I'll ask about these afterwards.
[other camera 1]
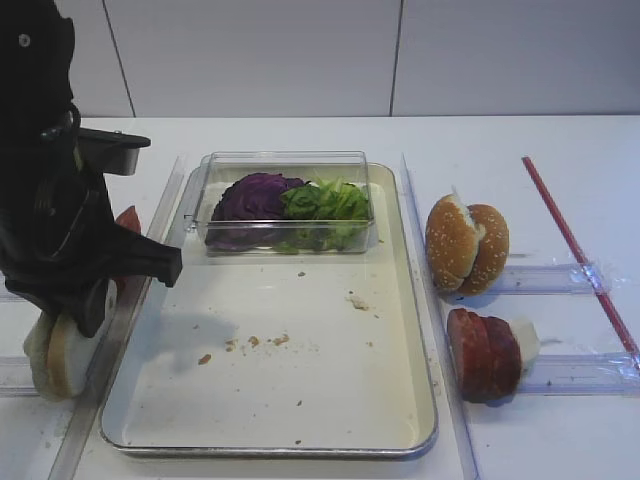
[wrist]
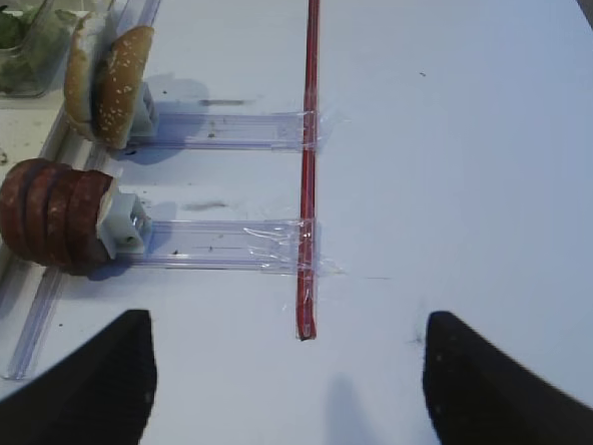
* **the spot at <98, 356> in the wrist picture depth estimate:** 9 centimeters
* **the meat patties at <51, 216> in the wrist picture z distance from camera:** 27 centimeters
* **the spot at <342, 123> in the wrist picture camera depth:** 39 centimeters
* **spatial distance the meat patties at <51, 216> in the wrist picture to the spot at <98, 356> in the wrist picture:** 20 centimeters
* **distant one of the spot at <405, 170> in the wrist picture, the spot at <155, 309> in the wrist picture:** the spot at <405, 170> in the wrist picture
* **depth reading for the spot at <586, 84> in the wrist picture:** 42 centimeters
